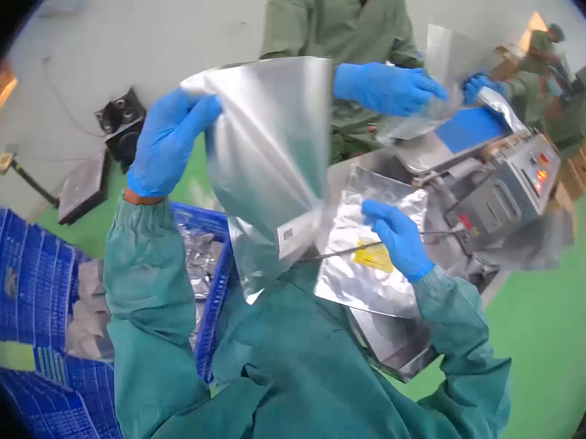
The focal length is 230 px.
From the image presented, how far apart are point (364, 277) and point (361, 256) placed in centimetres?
5.2

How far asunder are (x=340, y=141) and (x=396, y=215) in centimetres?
71.2

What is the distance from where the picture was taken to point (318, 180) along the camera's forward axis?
278 millimetres

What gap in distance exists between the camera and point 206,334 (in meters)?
0.529

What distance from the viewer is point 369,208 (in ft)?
1.188

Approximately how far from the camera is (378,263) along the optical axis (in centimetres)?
47.8

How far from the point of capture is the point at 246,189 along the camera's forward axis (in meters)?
0.245

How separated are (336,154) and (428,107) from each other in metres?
0.744

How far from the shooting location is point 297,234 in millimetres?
301

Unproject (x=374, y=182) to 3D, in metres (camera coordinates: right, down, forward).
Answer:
(0.210, -0.097, 0.548)

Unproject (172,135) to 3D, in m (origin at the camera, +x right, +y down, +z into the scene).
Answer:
(-0.101, -0.070, 0.159)

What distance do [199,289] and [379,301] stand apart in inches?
22.49

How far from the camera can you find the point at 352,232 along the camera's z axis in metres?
0.501

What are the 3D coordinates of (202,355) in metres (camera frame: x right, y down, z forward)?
(-0.266, 0.388, 0.523)

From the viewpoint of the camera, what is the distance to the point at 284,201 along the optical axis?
0.859 feet

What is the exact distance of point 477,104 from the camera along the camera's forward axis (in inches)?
20.46
